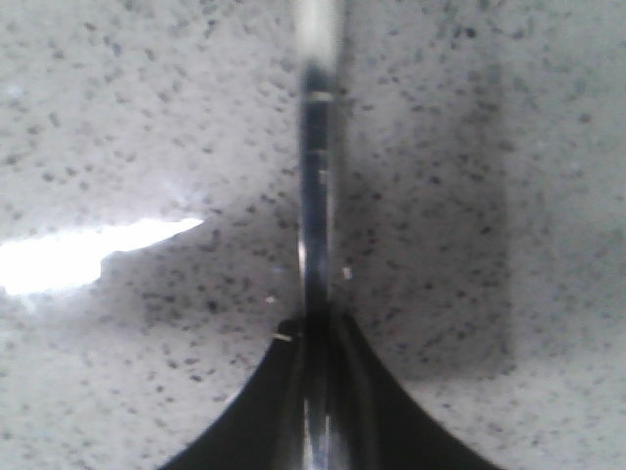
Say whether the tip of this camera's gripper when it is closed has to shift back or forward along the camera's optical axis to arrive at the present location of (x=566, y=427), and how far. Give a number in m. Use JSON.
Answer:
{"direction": "forward", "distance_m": 0.019}

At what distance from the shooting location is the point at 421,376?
0.129 m

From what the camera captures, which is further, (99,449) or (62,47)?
(99,449)

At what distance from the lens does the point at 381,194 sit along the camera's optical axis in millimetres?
116

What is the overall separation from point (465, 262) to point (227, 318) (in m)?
0.062

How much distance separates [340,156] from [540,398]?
8.7 centimetres

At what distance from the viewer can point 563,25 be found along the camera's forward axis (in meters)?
0.108

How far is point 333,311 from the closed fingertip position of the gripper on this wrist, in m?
0.012

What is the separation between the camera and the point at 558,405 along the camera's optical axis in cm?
13.4

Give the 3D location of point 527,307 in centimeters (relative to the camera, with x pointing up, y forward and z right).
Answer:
(-2.2, 12.6, 5.6)

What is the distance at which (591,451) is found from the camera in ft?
0.453

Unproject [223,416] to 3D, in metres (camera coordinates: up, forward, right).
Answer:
(-0.030, 0.075, -0.013)

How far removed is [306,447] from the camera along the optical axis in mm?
130

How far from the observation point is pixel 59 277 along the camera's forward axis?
11.7cm

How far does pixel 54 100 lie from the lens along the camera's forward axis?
107 millimetres

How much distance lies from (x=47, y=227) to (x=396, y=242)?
8.3cm

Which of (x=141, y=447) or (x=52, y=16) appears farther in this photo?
(x=141, y=447)

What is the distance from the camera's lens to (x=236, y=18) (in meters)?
0.104

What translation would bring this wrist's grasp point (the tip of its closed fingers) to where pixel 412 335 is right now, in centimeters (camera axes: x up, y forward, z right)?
(0.3, 0.9, 2.4)

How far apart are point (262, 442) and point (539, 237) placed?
0.287ft

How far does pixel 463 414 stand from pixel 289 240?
0.069 m

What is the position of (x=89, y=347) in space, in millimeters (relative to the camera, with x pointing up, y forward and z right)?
(-31, 122, -55)

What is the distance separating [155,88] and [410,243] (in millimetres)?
70

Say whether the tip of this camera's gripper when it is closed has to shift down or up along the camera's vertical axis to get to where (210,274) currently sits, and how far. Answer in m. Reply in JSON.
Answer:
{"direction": "up", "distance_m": 0.019}
